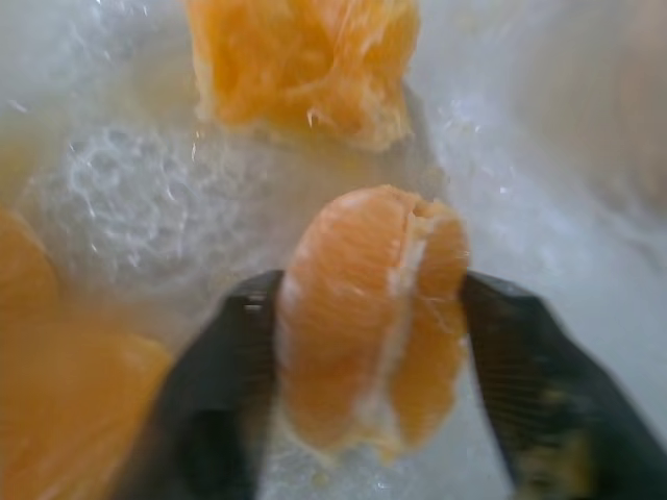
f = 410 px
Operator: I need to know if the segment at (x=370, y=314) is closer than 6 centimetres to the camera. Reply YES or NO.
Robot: NO
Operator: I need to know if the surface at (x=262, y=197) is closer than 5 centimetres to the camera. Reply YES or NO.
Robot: NO
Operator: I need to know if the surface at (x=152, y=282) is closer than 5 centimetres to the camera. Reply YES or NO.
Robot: NO
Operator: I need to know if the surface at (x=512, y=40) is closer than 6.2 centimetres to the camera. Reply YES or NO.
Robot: NO
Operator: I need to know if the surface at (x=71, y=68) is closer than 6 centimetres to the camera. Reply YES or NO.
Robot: NO
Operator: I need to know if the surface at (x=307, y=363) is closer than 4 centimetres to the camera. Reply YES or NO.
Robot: NO
